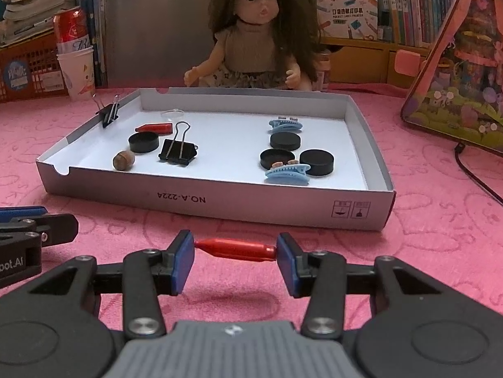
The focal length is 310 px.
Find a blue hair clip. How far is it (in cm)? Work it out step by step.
Pixel: (296, 172)
Opposite edges: (267, 171), (305, 173)
Apparent size = √((305 - 267)² + (173 - 171)²) = 38 px
Physical size ≈ 3.4 cm
Depth = focal length · physical size / apparent size = 310 · 3.4 / 38 = 27.7 cm
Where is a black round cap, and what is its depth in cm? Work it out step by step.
Pixel: (280, 141)
Opposite edges: (270, 138), (300, 142)
Apparent size = √((300 - 270)² + (142 - 138)²) = 30 px
Physical size ≈ 3.2 cm
Depth = focal length · physical size / apparent size = 310 · 3.2 / 30 = 33.1 cm
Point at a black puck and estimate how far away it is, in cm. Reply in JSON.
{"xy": [321, 161], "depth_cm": 27.6}
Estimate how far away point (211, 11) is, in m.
0.449
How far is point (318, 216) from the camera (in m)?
0.207
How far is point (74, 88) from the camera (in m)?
0.527
